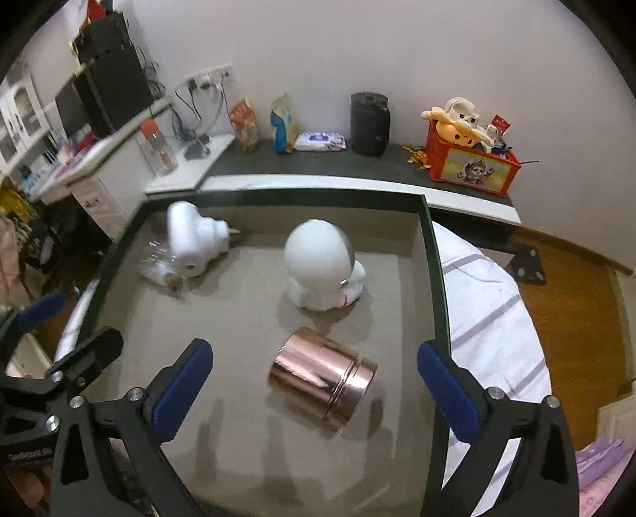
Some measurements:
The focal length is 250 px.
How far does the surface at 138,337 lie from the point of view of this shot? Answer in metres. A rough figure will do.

0.19 m

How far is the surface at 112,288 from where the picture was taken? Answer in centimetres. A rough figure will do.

18 cm

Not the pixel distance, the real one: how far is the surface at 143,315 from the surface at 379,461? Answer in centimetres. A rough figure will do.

24 cm

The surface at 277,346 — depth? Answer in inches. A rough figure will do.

7 in

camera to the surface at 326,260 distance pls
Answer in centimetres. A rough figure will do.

14 cm

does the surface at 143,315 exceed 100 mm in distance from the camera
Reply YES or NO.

YES

